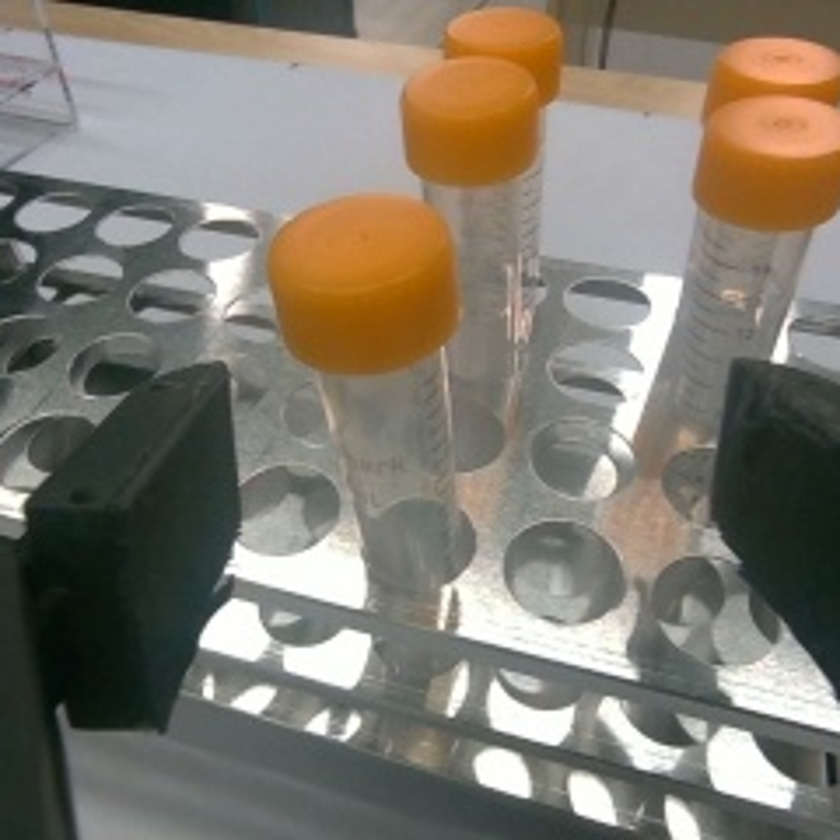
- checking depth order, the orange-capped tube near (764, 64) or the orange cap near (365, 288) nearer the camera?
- the orange cap
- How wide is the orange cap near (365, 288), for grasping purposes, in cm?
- 1.9 cm
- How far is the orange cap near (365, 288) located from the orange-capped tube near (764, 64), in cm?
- 8.6 cm
